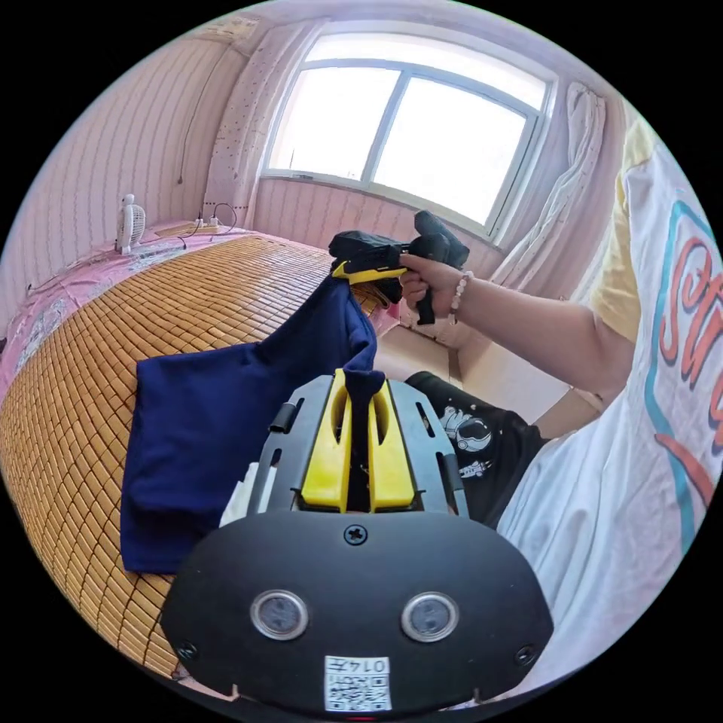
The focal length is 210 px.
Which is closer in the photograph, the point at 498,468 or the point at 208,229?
the point at 498,468

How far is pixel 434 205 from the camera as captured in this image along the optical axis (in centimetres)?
132.4

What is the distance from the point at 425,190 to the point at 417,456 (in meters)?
1.94

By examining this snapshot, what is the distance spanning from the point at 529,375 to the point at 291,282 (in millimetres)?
1143

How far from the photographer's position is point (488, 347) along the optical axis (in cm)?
137.6

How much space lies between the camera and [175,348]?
0.34 meters

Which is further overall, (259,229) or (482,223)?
(259,229)

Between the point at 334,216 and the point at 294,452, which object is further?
the point at 334,216

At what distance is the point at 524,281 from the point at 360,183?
146.5cm

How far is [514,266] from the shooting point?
114.6cm

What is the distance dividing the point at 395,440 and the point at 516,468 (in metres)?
0.21

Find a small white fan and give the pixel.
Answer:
(129, 222)

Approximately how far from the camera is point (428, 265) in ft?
0.89

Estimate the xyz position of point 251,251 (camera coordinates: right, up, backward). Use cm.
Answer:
(-53.6, 54.7, -82.5)

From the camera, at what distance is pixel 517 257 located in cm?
111.4

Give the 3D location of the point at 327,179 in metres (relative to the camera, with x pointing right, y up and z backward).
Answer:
(-0.309, 1.561, -1.332)

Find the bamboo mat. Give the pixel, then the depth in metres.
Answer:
(187, 294), 0.481 metres

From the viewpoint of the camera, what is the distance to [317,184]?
1.29 m

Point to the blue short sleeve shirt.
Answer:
(203, 407)

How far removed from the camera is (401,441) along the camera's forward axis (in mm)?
79
